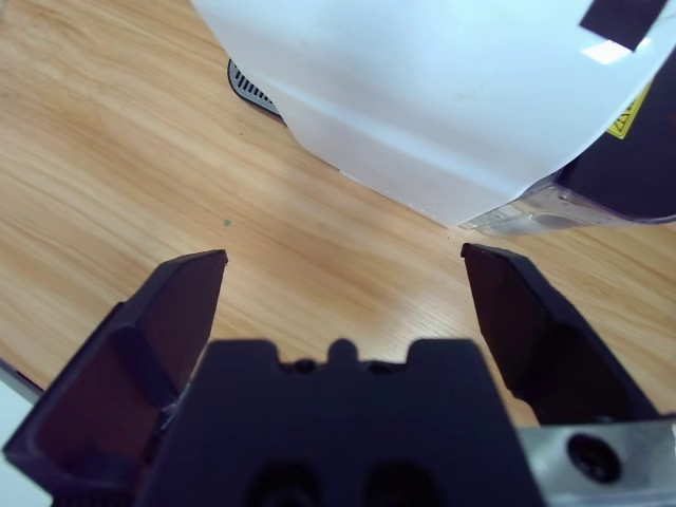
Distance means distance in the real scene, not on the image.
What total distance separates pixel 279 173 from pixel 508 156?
237 mm

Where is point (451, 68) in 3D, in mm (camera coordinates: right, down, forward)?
(39, -74, 117)

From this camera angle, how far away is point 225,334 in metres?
0.334

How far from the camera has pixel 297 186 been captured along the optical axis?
32.3 centimetres

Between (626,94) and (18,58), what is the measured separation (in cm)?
57.9

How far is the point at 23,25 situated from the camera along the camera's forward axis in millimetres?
348

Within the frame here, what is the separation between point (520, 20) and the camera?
3.85 inches

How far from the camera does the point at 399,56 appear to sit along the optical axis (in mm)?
122

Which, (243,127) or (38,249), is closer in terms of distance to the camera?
(243,127)

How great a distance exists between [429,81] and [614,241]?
0.937 feet

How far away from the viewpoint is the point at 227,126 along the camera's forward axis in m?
0.328

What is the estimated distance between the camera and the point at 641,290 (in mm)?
295

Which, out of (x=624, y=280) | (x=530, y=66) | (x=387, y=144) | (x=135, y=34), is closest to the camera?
(x=530, y=66)

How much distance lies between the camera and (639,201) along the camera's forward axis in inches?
5.47

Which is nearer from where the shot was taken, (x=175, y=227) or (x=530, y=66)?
(x=530, y=66)

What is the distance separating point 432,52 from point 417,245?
210 millimetres

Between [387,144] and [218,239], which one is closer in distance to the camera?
[387,144]

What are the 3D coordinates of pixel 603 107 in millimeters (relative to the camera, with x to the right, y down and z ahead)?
(86, -54, 103)

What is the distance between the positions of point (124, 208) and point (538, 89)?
0.386 metres

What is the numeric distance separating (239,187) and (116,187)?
0.139 m

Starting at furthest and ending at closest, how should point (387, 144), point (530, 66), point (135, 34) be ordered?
1. point (135, 34)
2. point (387, 144)
3. point (530, 66)

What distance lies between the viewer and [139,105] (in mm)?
336

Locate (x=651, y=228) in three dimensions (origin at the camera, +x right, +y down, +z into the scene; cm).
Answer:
(29.1, -3.7, 29.3)
